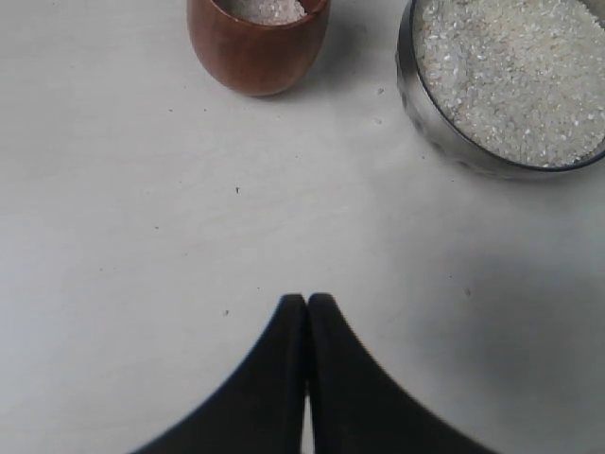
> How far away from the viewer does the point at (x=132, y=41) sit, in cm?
I'd estimate 28.5 centimetres.
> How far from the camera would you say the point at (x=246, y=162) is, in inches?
Maybe 11.1 inches.
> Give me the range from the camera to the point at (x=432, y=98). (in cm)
Depth: 23.7 centimetres.
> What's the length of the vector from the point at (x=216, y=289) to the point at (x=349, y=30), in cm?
About 19.1 centimetres.
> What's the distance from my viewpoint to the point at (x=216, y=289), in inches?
Looks like 10.3 inches.
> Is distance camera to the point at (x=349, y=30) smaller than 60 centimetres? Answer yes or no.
Yes.
